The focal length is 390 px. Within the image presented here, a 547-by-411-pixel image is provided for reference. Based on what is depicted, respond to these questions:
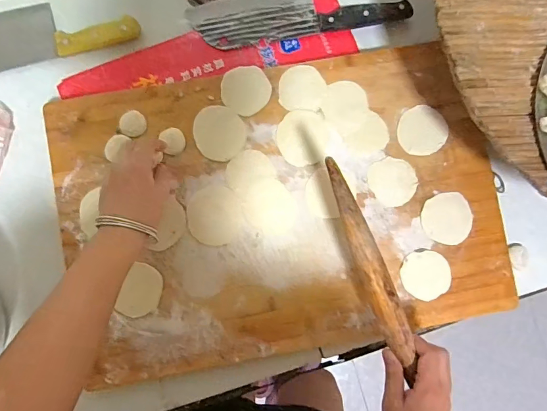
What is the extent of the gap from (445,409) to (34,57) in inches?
26.46

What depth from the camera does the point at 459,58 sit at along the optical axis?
0.383m

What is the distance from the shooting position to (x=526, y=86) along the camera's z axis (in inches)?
15.19

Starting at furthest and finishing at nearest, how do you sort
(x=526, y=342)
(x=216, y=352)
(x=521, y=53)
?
1. (x=526, y=342)
2. (x=216, y=352)
3. (x=521, y=53)

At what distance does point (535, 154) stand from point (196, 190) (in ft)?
1.235

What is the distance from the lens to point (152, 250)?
493 millimetres

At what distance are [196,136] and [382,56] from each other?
270mm

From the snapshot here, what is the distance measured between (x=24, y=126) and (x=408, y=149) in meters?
0.519

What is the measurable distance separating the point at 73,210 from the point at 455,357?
4.038 feet

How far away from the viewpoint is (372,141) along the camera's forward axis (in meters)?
0.514

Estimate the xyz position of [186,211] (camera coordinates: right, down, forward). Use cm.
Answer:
(-11.2, 0.8, 50.0)

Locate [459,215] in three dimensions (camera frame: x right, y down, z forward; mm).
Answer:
(244, 13, 512)

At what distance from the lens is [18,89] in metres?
0.533

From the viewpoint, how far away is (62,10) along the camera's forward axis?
0.537 metres

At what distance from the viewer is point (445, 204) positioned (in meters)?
0.513

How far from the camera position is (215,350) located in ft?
1.613

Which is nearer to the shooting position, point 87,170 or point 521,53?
point 521,53

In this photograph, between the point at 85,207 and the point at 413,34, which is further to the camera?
the point at 413,34

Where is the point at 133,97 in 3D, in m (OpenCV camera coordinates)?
(-0.182, -0.140, 0.505)

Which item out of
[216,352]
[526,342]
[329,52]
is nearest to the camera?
[216,352]

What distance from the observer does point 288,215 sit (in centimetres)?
50.8

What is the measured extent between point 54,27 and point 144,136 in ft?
0.683
